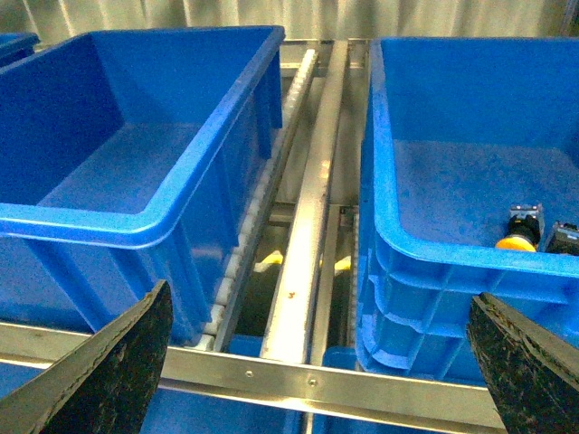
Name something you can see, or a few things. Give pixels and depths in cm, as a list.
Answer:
- yellow button [517,240]: 39.9 cm

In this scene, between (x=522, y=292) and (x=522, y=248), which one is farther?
(x=522, y=248)

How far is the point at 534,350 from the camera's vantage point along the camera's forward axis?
7.6cm

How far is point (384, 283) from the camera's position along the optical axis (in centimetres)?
24.7

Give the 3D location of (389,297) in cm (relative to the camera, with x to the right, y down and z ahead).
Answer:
(6.9, 5.2, 24.6)

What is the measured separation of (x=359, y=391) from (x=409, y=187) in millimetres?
335

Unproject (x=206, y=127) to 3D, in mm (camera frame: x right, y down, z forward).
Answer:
(-74, -85, 326)

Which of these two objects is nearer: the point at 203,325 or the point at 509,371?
the point at 509,371

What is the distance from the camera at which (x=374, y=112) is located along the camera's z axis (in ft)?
1.210

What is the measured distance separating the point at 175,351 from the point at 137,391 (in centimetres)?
25.8

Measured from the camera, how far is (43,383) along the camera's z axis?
64mm

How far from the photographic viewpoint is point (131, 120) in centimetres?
71.3

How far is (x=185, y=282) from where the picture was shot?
307 millimetres

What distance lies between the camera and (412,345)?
285 millimetres

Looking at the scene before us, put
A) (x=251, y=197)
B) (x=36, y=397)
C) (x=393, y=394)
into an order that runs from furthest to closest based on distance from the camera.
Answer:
(x=251, y=197), (x=393, y=394), (x=36, y=397)

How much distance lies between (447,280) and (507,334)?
135mm

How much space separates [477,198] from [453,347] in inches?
12.36

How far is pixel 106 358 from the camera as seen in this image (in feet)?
0.231
